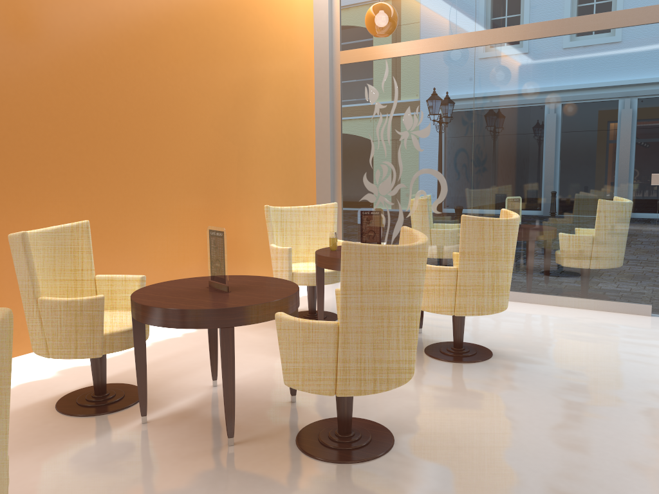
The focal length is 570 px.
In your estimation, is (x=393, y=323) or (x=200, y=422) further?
(x=200, y=422)

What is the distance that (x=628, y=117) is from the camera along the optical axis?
495 cm

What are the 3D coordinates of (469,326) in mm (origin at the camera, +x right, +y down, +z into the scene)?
(1172, 665, 4779)

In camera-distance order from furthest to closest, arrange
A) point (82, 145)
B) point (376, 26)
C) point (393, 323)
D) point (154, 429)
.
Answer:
point (376, 26), point (82, 145), point (154, 429), point (393, 323)

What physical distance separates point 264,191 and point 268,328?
166cm

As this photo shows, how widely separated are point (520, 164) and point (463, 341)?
2049 millimetres

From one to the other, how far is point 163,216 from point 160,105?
3.00ft

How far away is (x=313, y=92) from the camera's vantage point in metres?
6.51

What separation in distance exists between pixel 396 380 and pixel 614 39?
4056mm

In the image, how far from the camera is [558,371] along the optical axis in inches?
145

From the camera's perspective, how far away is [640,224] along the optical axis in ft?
16.4

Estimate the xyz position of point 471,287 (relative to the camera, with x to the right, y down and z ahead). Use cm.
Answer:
(91, 26, 368)

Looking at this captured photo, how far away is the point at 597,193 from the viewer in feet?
16.9

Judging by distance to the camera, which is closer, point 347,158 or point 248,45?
point 248,45

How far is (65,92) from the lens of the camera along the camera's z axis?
13.1 ft

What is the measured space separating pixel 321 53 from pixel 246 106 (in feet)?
4.52

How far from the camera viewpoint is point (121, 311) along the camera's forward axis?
3.50 metres

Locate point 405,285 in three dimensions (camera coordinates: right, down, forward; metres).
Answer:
(0.32, 0.16, 2.40)

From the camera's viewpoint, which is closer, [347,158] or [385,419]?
[385,419]

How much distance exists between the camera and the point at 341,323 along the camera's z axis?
2327mm

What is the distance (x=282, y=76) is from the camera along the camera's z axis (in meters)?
6.03

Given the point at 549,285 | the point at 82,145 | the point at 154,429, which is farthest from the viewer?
the point at 549,285

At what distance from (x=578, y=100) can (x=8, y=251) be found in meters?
4.76
